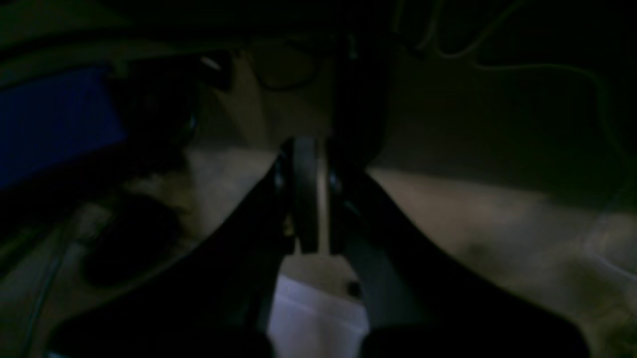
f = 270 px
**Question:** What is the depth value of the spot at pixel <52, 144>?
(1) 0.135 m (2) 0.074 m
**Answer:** 1

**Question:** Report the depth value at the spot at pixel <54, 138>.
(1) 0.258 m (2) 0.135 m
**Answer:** 2

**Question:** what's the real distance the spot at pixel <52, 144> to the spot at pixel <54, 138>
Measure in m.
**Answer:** 0.003 m.

